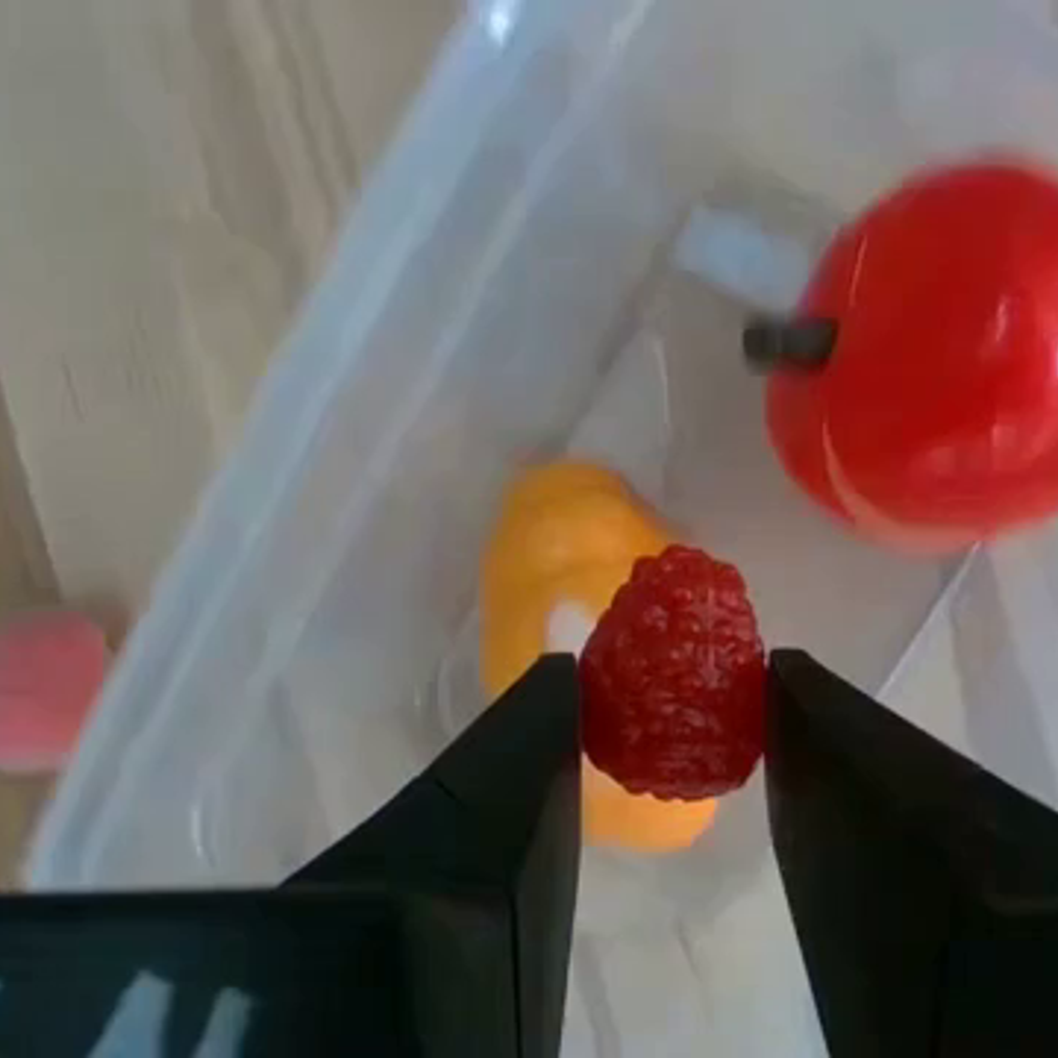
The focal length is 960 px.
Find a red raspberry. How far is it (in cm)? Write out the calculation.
Location: (674, 648)
Opposite edges: (673, 548), (673, 797)
Span in the image = 797 − 548 = 249 px
True span ≈ 2.7 cm
Depth = focal length × true span ÷ span in the image = 960 × 2.7 ÷ 249 = 10.4 cm
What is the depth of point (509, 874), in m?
0.061
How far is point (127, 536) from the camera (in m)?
0.200
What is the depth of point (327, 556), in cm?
19.6
